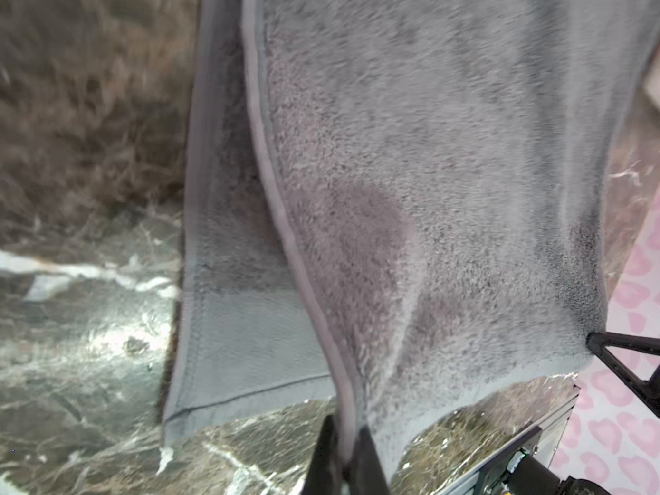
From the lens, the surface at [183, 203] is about 13.2 cm away.
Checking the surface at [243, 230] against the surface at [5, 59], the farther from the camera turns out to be the surface at [243, 230].
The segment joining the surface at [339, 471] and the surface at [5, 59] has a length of 13.9 cm.
